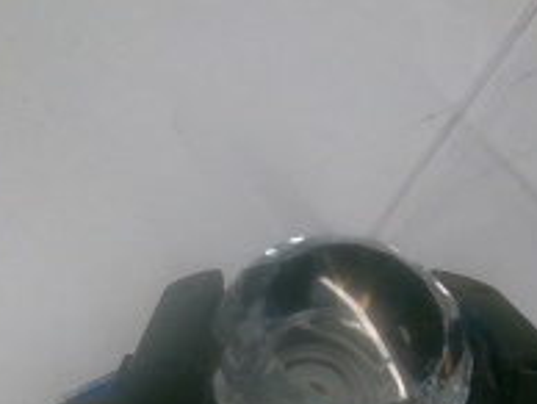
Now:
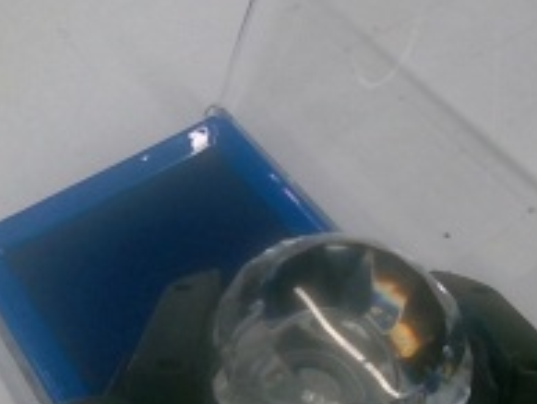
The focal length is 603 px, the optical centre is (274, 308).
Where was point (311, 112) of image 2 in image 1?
[449, 246]
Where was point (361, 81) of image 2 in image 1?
[502, 213]
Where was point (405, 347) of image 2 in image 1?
moved
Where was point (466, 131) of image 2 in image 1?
out of view
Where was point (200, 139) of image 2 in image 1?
hidden
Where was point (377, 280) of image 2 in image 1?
moved
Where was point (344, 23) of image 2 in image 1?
[481, 141]
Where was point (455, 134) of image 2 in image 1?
out of view
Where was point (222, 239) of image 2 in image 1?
out of view
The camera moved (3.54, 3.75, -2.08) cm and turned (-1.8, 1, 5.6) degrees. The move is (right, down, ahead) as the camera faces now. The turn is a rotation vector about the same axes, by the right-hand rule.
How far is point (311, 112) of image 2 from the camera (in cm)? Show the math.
Same point in image 1: (449, 246)
Lens distortion: small
With the camera's turn undone = (449, 246) rotated by (1.8, -1, -5.6) degrees = (431, 211)
Parallax in x = 431 − 311 = 120 px
Pixels from centre = 431 − 274 = 157 px
Depth = (focal length × move right − pixels from centre × move ahead) / parallax = (603 × 3.54 − 157 × (-2.08)) / 120 = (2134.62 − (-326.56)) / 120 = 2461.18 / 120 = 20.5 cm
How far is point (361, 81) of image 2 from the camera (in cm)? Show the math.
Same point in image 1: (502, 213)
Lens distortion: small
With the camera's turn undone = (502, 213) rotated by (1.8, -1, -5.6) degrees = (480, 173)
Parallax in x = 480 − 361 = 119 px
Pixels from centre = 480 − 274 = 206 px
Depth = (focal length × move right − pixels from centre × move ahead) / parallax = (603 × 3.54 − 206 × (-2.08)) / 119 = (2134.62 − (-428.48)) / 119 = 2563.1 / 119 = 21.5 cm
